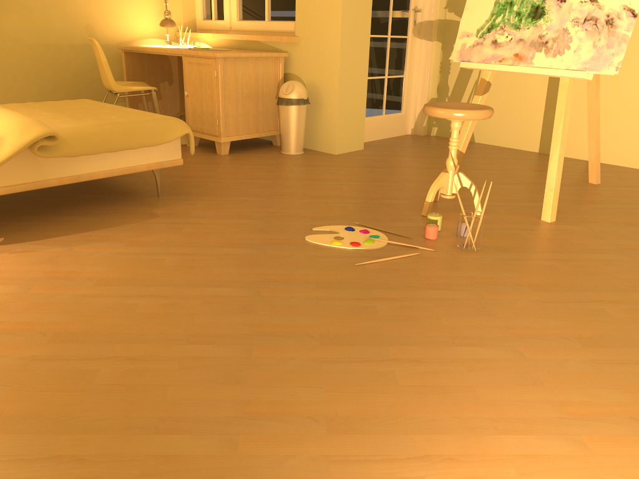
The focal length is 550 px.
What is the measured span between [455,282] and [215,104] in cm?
255

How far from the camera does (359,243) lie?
2.43m

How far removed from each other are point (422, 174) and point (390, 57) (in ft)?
5.05

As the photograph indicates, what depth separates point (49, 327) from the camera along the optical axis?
1.70 m

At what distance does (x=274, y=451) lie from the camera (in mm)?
1223

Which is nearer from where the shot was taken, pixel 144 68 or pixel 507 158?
pixel 507 158

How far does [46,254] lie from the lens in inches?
88.0

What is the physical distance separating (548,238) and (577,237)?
0.48ft

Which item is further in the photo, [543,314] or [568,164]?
[568,164]

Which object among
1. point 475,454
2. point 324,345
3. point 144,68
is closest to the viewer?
point 475,454

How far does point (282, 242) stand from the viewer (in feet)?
8.02

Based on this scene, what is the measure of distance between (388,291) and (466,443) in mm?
795

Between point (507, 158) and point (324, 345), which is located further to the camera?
point (507, 158)

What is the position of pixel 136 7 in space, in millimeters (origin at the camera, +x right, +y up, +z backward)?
(-1599, 2036, -4848)

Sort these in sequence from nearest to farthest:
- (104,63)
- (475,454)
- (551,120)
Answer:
1. (475,454)
2. (104,63)
3. (551,120)

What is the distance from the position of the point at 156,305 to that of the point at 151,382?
44cm

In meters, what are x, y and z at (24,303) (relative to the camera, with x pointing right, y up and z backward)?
(-0.98, -0.21, -1.84)

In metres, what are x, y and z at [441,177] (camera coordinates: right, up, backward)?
(0.63, 0.32, -2.85)

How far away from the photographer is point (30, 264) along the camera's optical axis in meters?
2.14

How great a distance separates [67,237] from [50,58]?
106 inches

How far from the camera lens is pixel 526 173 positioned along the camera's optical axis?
3863mm

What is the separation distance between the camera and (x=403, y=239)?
2530mm

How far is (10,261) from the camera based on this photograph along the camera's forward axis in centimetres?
216
